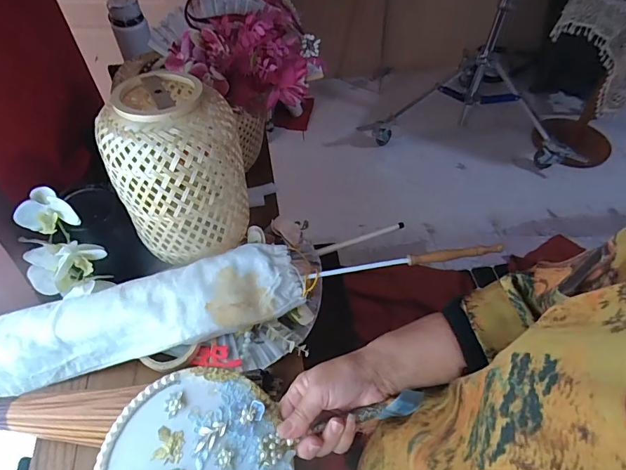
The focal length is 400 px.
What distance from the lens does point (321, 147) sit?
2273mm

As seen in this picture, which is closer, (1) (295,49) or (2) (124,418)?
(2) (124,418)

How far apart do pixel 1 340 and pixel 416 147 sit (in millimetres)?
2034

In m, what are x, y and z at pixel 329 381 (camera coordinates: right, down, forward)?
(0.017, 0.148, 0.404)

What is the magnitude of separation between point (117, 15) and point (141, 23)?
0.164 feet

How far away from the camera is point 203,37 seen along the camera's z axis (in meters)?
0.753

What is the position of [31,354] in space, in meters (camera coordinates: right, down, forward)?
(-0.422, 0.179, 0.600)

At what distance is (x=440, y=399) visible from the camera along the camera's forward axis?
0.413m

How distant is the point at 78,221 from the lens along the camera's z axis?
629 mm

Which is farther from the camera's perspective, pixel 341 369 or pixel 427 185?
pixel 427 185

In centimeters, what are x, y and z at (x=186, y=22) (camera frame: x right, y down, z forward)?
(-23.4, -39.3, 74.4)

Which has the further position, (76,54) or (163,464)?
(76,54)

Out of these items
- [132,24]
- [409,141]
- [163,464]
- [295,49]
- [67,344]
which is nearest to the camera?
[163,464]

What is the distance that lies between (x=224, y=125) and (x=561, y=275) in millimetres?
451

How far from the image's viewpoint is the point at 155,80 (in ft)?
1.892

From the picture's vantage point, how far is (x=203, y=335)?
0.610 meters

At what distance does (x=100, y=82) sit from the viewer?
176.6 centimetres

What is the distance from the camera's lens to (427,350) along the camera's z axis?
0.421 m

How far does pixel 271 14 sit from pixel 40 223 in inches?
20.60

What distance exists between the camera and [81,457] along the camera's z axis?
559 millimetres

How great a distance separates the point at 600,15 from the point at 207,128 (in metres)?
1.839

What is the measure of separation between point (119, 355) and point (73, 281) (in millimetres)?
165

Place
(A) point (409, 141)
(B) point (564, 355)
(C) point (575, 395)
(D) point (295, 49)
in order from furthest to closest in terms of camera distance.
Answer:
(A) point (409, 141) → (D) point (295, 49) → (B) point (564, 355) → (C) point (575, 395)
